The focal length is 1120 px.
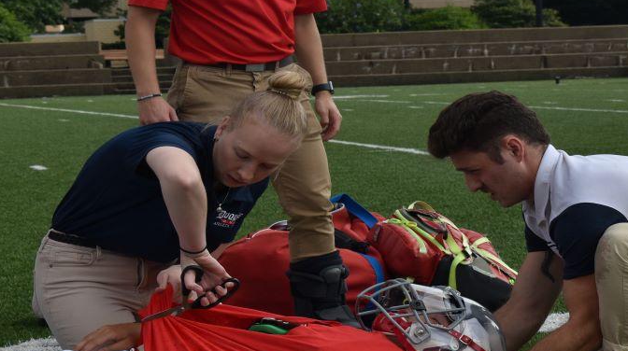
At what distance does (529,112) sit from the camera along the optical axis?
126 inches

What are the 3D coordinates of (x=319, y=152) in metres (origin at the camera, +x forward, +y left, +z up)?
(4.45, -0.02, 0.09)

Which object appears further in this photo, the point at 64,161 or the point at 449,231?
the point at 64,161

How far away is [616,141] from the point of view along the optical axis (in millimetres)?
11006

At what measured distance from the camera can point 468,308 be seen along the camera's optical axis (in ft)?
11.3

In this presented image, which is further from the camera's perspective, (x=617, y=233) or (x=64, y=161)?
(x=64, y=161)

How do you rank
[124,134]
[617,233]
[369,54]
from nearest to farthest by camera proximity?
1. [617,233]
2. [124,134]
3. [369,54]

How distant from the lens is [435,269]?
451cm

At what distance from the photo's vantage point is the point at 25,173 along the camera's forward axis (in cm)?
1014

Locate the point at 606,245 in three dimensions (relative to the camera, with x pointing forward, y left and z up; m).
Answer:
(2.96, -0.79, -0.19)

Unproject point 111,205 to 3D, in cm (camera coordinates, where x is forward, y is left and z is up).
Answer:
(368, 66, -10)

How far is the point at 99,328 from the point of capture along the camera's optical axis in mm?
3654

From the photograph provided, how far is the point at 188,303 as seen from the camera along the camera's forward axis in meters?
3.19

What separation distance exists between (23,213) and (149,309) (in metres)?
4.81

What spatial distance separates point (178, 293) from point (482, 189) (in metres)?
0.93

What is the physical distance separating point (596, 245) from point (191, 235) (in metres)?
1.13

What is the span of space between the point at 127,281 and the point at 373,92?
20.6 m

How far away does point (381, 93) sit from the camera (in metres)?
23.7

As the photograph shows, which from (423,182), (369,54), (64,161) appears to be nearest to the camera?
(423,182)

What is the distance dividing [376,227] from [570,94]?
16.0 metres

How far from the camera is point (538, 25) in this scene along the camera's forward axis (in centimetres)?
3817

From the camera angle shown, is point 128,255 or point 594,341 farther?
point 128,255

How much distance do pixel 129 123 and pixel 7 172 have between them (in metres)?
5.89
